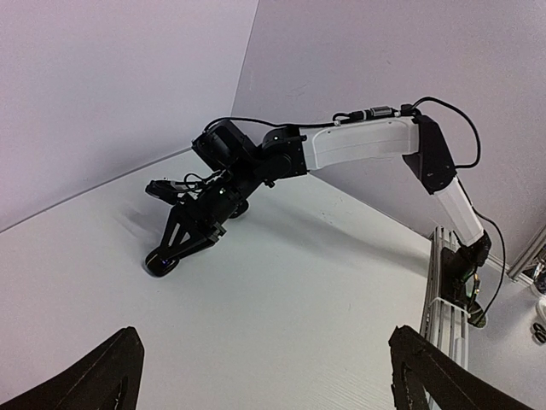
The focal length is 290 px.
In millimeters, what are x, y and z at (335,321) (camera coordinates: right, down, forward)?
(117, 200, 441)

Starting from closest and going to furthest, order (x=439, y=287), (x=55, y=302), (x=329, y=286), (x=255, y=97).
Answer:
(x=55, y=302)
(x=329, y=286)
(x=439, y=287)
(x=255, y=97)

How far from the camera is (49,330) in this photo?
29.3cm

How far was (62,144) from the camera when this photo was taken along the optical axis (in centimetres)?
46.2

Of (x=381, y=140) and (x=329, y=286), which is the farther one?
(x=329, y=286)

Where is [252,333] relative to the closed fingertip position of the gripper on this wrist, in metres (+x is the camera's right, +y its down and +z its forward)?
(-0.017, 0.141, 0.298)

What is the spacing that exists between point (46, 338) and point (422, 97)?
0.906 m

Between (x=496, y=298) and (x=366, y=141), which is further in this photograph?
(x=496, y=298)

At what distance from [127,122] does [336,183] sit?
23.84 inches

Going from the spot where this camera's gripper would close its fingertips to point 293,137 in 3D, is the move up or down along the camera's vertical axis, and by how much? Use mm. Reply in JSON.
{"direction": "up", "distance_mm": 141}

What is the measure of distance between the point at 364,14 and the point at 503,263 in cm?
82.7

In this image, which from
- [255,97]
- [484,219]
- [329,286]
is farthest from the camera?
[255,97]

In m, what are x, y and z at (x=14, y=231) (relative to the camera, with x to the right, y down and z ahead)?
(-0.460, 0.059, 0.396)

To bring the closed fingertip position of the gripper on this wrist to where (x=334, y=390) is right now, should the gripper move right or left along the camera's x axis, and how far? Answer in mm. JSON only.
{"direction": "right", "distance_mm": 98}

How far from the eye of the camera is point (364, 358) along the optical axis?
0.391 meters

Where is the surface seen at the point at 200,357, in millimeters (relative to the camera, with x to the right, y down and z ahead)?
(-85, 209, 342)

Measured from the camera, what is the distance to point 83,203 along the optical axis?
0.510m

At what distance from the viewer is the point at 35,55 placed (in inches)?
12.79

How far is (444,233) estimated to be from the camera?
2.404 ft

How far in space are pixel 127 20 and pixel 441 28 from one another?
711 millimetres

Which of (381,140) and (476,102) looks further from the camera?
(476,102)

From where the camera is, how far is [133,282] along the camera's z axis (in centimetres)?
40.8

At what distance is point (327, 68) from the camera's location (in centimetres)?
73.9

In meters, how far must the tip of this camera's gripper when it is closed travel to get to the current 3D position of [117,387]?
0.053

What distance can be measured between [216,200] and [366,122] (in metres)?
0.247

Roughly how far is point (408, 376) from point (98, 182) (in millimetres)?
678

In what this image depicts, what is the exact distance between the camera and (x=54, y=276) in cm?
36.4
